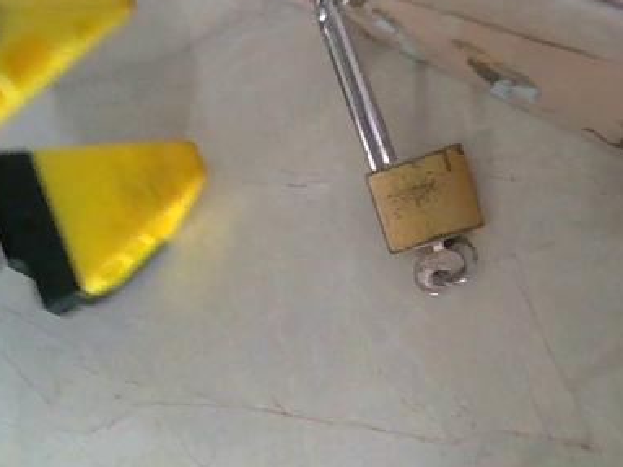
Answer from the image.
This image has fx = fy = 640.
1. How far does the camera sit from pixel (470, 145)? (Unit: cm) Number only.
20.5
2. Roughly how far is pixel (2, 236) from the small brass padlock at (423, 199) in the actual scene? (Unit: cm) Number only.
14.8
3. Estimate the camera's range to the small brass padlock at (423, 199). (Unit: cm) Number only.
19.1
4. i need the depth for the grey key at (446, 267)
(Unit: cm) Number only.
20.0
